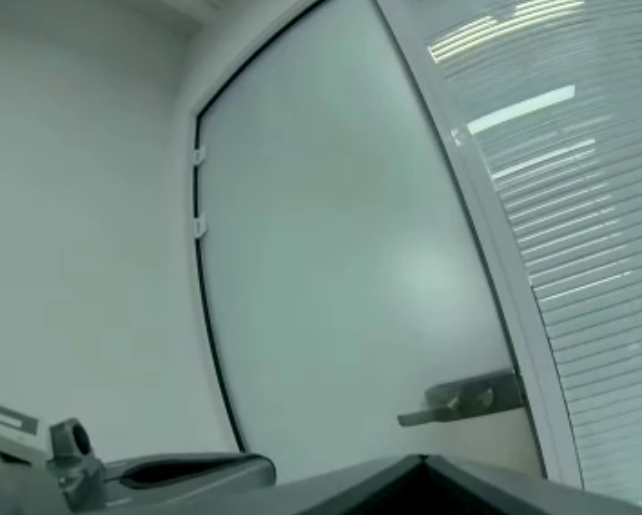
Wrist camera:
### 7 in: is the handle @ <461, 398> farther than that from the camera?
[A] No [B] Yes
B

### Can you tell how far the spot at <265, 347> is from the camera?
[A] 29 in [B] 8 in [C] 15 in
A

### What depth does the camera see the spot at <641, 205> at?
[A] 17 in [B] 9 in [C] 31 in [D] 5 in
B

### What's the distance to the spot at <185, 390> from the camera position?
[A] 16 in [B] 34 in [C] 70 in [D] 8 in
B

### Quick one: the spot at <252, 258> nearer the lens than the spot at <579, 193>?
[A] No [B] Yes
A

